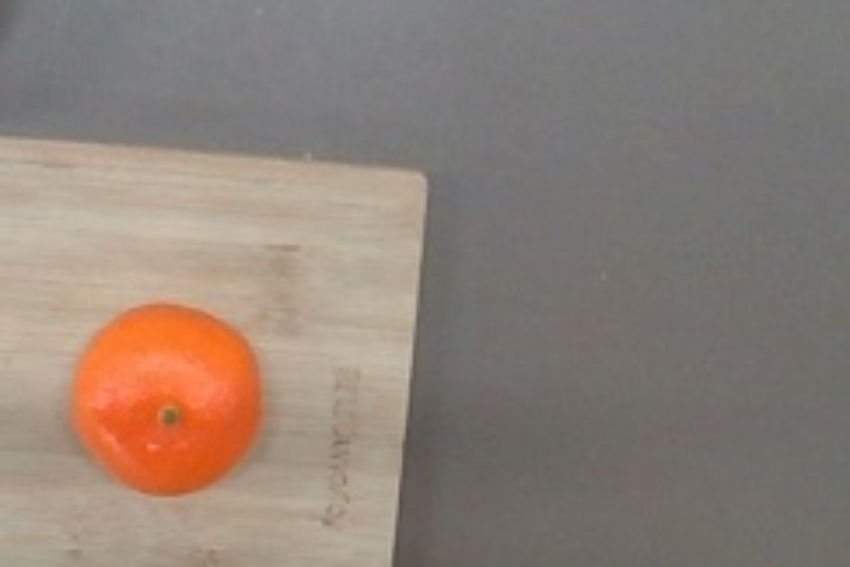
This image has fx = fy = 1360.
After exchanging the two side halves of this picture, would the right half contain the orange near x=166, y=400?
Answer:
yes
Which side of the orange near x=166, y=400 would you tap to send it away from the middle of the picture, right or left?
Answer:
right
